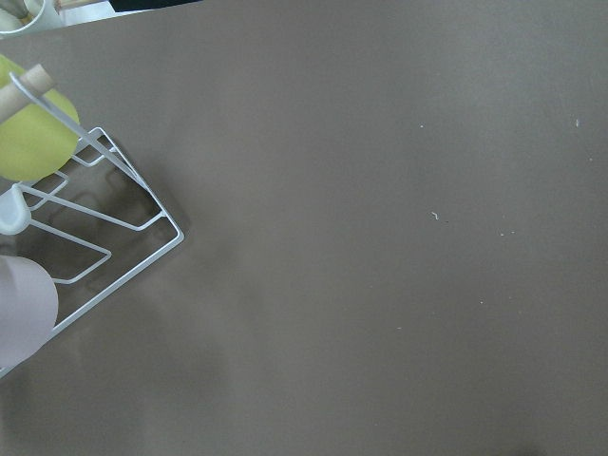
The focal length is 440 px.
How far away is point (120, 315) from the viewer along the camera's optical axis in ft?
1.247

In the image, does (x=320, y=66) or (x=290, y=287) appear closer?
(x=290, y=287)

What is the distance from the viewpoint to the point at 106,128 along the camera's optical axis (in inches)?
16.44

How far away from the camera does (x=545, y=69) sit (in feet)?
1.398

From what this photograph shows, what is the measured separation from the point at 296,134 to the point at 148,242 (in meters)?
0.167

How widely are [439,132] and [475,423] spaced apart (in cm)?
25.4

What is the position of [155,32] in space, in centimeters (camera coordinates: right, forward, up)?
(-14.8, 43.9, 19.7)

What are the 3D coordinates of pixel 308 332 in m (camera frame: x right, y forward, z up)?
(0.003, 0.375, -0.086)

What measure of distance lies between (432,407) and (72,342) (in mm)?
306

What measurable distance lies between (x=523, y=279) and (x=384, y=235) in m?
0.126

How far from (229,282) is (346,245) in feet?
0.352

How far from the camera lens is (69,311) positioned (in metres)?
0.380

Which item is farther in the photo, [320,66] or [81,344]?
[320,66]

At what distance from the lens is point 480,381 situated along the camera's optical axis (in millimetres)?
365

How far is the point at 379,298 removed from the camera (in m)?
0.380

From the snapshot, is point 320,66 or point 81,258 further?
point 320,66

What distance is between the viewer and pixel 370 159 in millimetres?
408

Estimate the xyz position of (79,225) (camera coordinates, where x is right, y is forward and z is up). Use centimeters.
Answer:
(-20.2, 39.7, 0.4)

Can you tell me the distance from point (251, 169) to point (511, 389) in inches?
11.48

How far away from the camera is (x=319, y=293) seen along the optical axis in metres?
0.382

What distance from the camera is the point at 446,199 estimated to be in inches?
15.71
